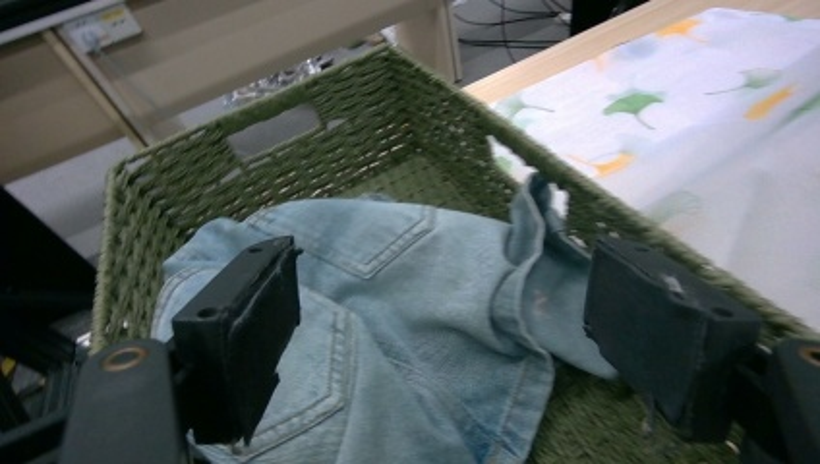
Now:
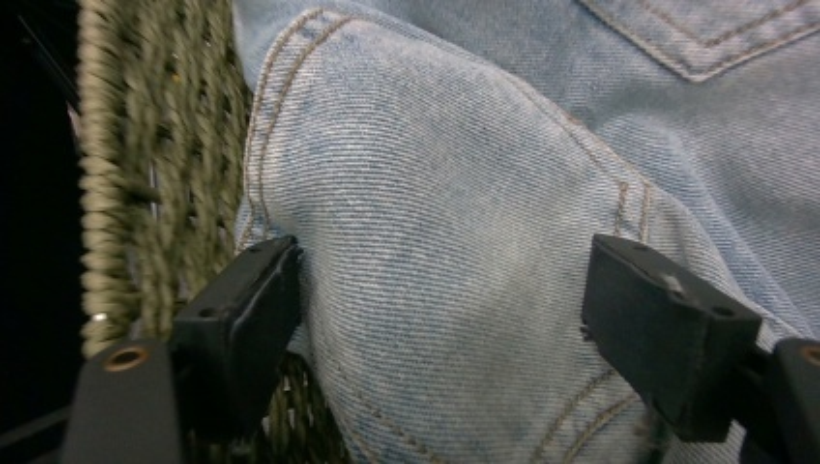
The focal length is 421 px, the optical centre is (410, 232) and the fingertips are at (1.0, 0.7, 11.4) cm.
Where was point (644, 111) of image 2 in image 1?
[358, 294]
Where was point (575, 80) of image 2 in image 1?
[323, 285]
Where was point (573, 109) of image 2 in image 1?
[325, 298]
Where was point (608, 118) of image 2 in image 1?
[344, 299]
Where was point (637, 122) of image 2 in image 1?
[353, 299]
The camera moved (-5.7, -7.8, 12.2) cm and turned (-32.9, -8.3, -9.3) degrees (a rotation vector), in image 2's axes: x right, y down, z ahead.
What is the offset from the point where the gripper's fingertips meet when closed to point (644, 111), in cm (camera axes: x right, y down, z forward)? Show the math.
In image 1: (358, 294)
Lens distortion: small
Without the rotation = (358, 294) rotated by (32.9, 8.3, 9.3) degrees = (430, 36)
Parallax in x = 430 - 644 = -214 px
Pixels from centre = 430 - 410 = 20 px
Depth = (focal length × move right - pixels from centre × move ahead) / parallax = (421 × (-5.7) - 20 × 12.2) / (-214) = (-2399.7 - 244) / (-214) = -2643.7 / (-214) = 12.4 cm
Right of the camera = (x - centre x) × depth / focal length = (644 - 410) × 12.4 / 421 = 6.9 cm
Down from the camera = (y - centre y) × depth / focal length = (111 - 232) × 12.4 / 421 = -3.6 cm
From the fingertips = (right, down, depth) - fingertips = (6.9, -3.6, 12.4) - (1.0, 0.7, 11.4) = (5.9, -4.3, 1.0) cm
Between the fingers? no
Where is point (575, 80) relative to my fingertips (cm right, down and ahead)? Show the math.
In image 1: (323, 285)
Lens distortion: small
Without the rotation = (323, 285) rotated by (32.9, 8.3, 9.3) degrees = (394, 20)
Parallax in x = 394 - 575 = -181 px
Pixels from centre = 394 - 410 = -16 px
Depth = (focal length × move right - pixels from centre × move ahead) / parallax = (421 × (-5.7) - (-16) × 12.2) / (-181) = (-2399.7 - (-195.2)) / (-181) = -2204.5 / (-181) = 12.2 cm
Right of the camera = (x - centre x) × depth / focal length = (575 - 410) × 12.2 / 421 = 4.8 cm
Down from the camera = (y - centre y) × depth / focal length = (80 - 232) × 12.2 / 421 = -4.4 cm
From the fingertips = (right, down, depth) - fingertips = (4.8, -4.4, 12.2) - (1.0, 0.7, 11.4) = (3.8, -5.1, 0.8) cm
Between the fingers? no
